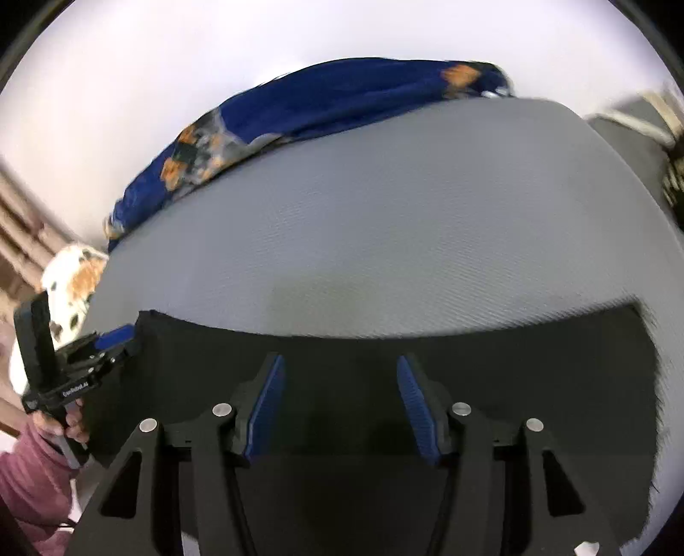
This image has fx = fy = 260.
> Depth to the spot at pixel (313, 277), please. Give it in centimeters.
20.6
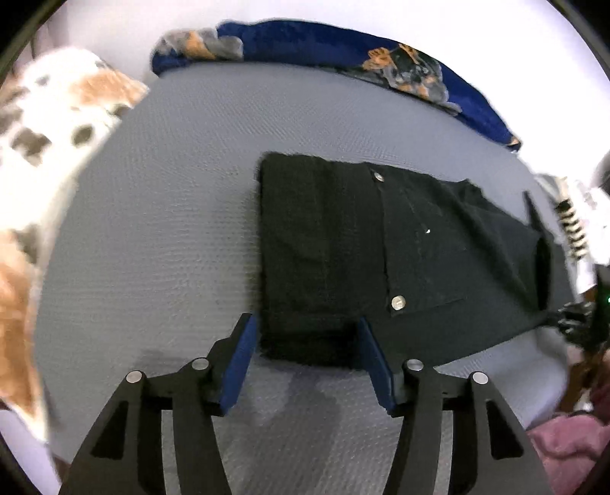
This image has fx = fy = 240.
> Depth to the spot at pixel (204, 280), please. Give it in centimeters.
16.9
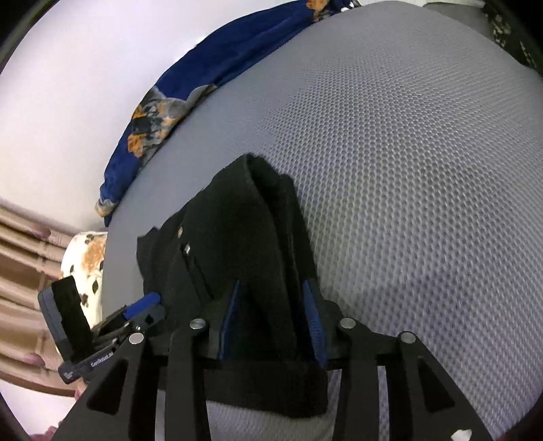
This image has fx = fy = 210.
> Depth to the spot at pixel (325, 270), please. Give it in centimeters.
14.5
